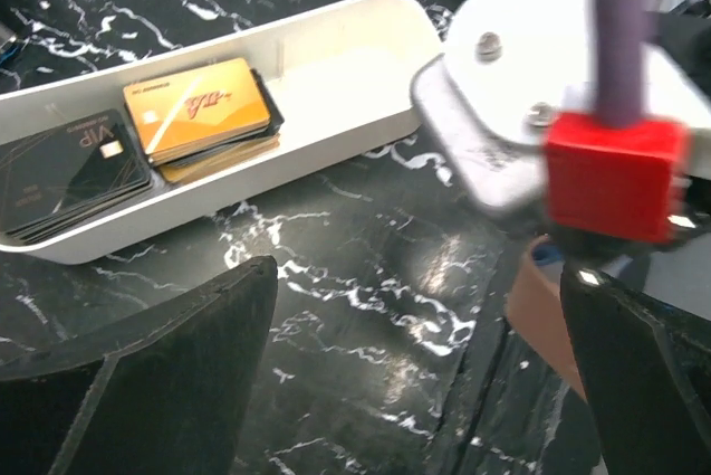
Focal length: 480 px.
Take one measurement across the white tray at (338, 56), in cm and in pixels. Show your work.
Actual span ~ 11.7 cm
Edge pixels: (178, 50), (221, 207)
Apparent span = sqrt((221 - 178)**2 + (207 - 50)**2) = 163 px
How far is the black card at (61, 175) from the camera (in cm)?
32.0
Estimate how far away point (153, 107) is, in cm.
33.8
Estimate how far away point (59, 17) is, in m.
0.40
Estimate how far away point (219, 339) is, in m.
0.11
